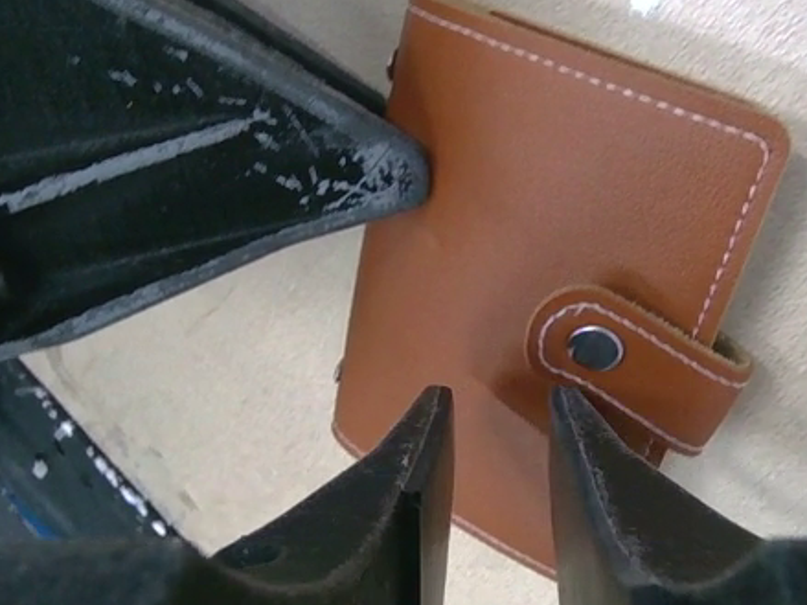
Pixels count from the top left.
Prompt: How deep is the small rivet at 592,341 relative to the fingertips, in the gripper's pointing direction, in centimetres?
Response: Roughly 0.5 centimetres ahead of the tips.

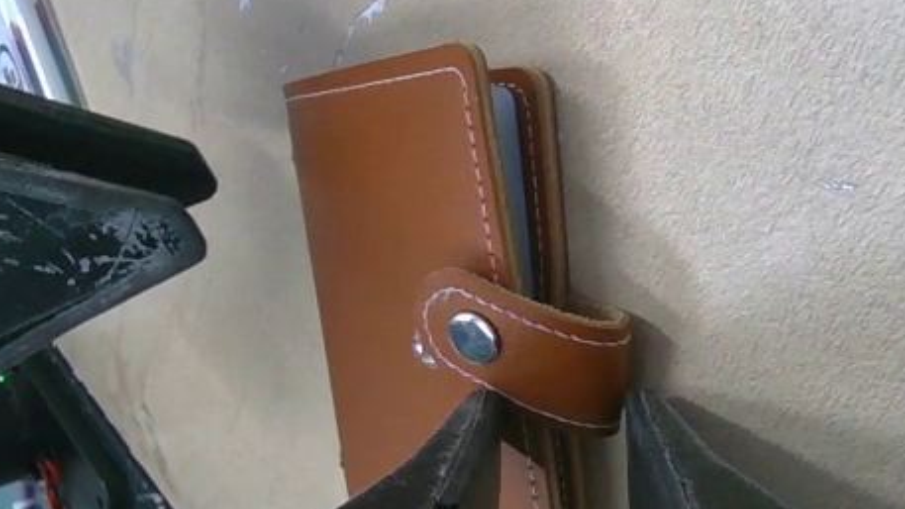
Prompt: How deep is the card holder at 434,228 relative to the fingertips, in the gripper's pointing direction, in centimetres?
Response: Roughly 2.6 centimetres ahead of the tips.

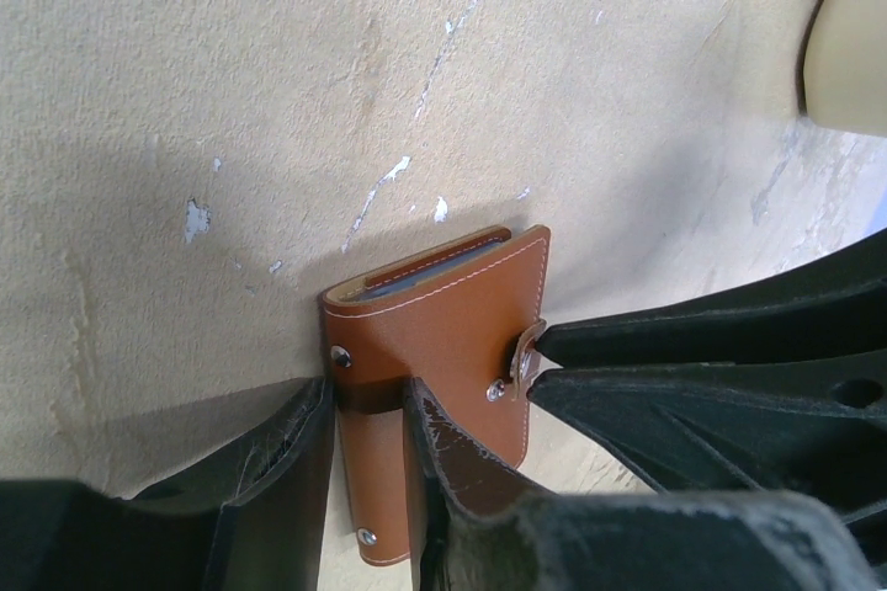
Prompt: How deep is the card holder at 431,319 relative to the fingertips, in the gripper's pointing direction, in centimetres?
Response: Roughly 1.4 centimetres ahead of the tips.

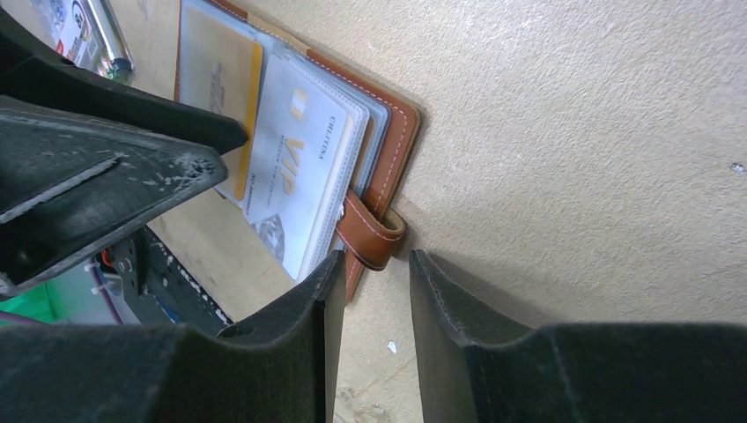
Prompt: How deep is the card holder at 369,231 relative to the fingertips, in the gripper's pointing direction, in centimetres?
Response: Roughly 0.5 centimetres ahead of the tips.

